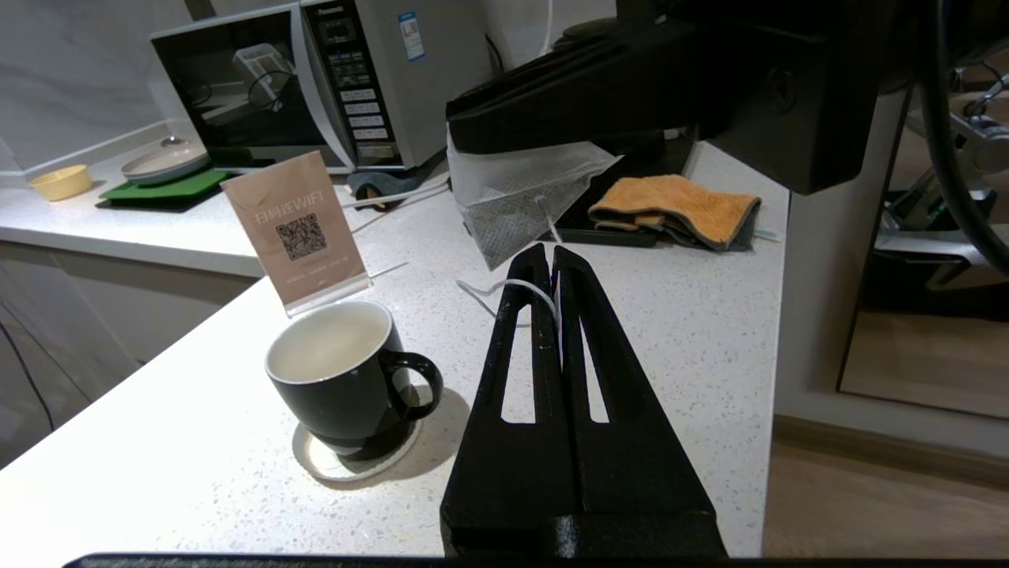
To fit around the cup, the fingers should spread 12.1 cm.
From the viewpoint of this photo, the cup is 39.4 cm away.
